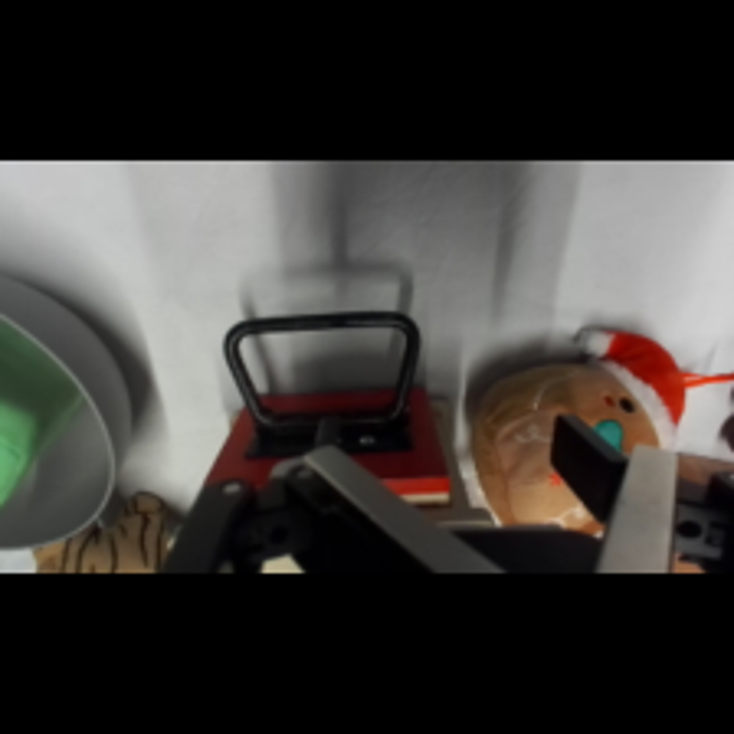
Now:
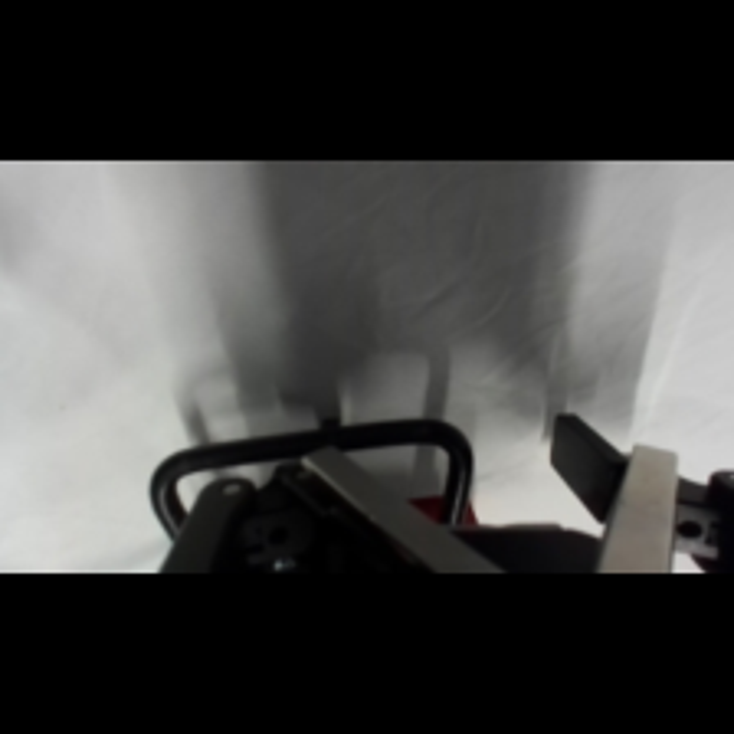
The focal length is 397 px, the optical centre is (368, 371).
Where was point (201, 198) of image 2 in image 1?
out of view
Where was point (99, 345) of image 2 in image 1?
out of view
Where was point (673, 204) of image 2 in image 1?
out of view
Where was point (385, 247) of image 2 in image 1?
out of view
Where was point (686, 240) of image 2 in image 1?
out of view
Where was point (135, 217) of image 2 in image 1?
out of view
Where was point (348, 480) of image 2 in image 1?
on the gripper
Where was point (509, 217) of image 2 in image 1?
out of view
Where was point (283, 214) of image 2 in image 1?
out of view
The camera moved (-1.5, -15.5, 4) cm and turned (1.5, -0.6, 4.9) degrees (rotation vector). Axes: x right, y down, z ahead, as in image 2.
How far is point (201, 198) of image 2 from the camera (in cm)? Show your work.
Same point in image 1: out of view, so can't triangulate
Depth by eye ≈ 11.9 cm
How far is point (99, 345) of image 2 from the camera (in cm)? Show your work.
Same point in image 1: out of view, so can't triangulate
Depth by eye ≈ 13.8 cm
